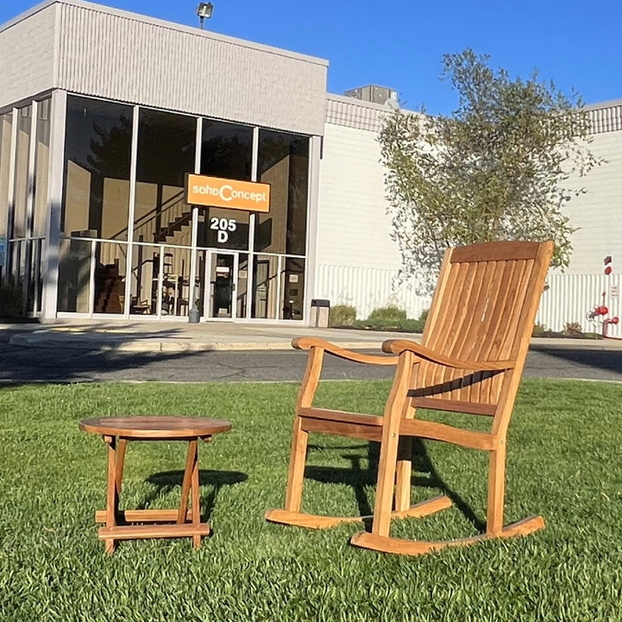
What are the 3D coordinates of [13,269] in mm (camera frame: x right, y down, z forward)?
(-7986, -1111, 24651)

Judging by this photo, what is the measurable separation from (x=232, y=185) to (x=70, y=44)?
5.76 meters

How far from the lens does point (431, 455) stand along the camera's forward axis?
18.5 feet

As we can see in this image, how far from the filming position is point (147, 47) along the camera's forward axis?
80.0ft

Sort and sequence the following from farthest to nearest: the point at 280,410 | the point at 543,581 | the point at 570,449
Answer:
the point at 280,410 → the point at 570,449 → the point at 543,581

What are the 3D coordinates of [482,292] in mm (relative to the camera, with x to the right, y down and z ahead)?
(808, -89, 4340)

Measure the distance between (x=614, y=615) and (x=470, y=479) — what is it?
2.22 m

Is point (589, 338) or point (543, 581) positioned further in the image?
point (589, 338)

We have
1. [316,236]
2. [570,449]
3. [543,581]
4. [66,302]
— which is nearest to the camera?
[543,581]

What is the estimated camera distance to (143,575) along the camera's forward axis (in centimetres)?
310

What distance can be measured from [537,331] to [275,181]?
906cm

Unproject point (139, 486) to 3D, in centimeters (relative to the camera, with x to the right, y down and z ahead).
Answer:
(-86, 88, 461)

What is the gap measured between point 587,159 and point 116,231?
14.8 m

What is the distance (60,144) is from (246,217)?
5717 millimetres

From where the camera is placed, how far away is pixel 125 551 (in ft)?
11.1

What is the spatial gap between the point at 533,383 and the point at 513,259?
5.69 m

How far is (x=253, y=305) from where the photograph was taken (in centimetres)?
2660

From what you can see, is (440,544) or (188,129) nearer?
(440,544)

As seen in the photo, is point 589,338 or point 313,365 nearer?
point 313,365

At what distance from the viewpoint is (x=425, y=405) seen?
420 centimetres

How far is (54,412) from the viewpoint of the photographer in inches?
268

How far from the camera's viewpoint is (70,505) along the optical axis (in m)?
4.15

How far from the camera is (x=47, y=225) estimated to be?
23.2m
